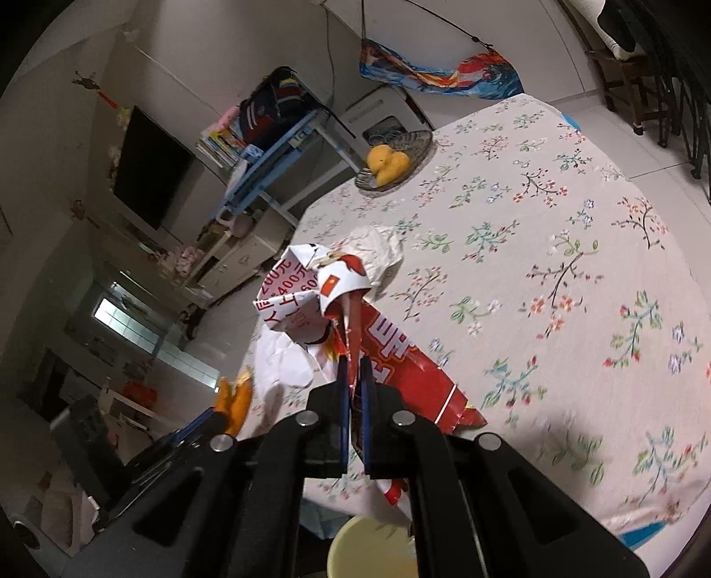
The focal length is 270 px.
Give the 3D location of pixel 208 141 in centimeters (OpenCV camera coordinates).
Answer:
(-86.5, -92.5, 123.8)

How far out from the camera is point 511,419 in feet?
0.392

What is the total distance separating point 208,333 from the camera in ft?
7.519

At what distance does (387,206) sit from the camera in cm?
34.8

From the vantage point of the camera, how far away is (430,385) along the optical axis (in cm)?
12.8

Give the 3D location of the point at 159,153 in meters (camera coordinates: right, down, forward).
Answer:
(-1.476, -1.095, 1.439)

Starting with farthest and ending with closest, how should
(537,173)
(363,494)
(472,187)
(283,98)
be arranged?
(283,98), (472,187), (537,173), (363,494)

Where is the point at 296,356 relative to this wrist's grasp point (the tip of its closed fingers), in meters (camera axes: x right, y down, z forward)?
(-0.066, 0.026, 0.158)

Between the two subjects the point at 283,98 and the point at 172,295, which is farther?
the point at 172,295

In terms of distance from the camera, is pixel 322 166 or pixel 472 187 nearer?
pixel 472 187

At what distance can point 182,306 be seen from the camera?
3.161 m

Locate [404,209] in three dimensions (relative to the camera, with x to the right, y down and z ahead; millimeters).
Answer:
(59, -108, 316)

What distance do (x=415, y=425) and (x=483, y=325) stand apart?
0.390 ft

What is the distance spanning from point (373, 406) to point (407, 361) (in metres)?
0.052

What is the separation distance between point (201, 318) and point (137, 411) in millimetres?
1690

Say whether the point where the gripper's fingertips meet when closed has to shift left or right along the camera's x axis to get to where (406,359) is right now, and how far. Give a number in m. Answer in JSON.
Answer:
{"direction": "right", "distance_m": 0.023}

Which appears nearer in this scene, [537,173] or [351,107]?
[537,173]

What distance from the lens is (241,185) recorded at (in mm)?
1161

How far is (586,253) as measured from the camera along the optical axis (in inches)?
5.18

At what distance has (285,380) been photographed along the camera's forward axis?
0.910 ft

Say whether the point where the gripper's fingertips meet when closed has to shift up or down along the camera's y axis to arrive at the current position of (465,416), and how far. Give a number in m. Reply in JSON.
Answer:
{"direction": "down", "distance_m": 0.027}

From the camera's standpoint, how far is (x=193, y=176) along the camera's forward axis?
1.700 meters

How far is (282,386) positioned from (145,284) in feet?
14.492

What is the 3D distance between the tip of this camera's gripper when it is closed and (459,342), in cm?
8.2

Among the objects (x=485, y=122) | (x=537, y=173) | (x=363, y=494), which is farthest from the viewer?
(x=485, y=122)

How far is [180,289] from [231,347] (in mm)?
1358

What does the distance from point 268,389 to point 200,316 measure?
9.605ft
